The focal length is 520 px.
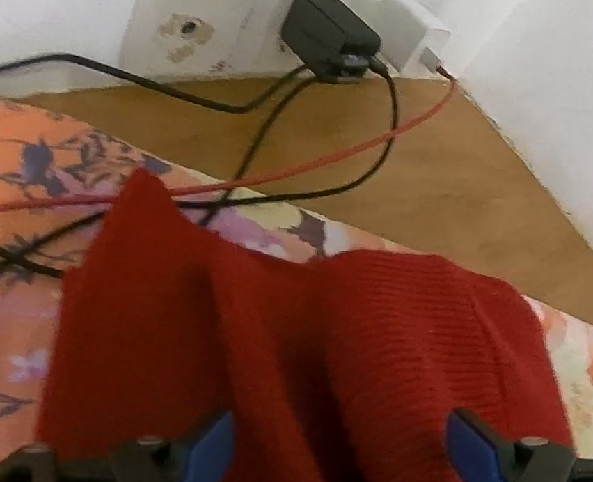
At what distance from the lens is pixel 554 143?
53.3 cm

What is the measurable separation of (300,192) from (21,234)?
7.34 inches

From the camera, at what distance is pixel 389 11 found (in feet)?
1.350

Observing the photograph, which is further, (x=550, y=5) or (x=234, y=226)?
(x=550, y=5)

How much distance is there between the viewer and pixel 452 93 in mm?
566

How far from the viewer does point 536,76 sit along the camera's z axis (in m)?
0.529

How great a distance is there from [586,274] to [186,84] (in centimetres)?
42.9

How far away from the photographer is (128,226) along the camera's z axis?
9.12 inches

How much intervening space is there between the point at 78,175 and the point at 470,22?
1.460 feet

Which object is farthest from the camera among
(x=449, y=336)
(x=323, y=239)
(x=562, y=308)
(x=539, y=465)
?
(x=562, y=308)

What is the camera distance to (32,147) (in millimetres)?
265

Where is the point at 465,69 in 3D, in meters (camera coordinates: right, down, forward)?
(0.206, -0.218, 0.598)

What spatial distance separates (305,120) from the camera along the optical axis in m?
0.413

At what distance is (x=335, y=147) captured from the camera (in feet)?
1.337

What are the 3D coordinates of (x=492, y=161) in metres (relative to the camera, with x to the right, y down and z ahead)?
(0.208, -0.088, 0.523)

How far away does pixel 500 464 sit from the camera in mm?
91

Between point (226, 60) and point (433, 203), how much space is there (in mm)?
206

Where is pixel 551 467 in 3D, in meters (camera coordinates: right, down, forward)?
(0.045, 0.040, 0.077)

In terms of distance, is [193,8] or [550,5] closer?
[193,8]

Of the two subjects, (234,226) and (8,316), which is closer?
(8,316)

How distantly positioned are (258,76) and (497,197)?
0.258 m

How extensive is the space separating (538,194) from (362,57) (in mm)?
297

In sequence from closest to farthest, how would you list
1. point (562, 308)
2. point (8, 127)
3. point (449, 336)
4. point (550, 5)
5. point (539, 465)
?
point (539, 465), point (449, 336), point (8, 127), point (562, 308), point (550, 5)
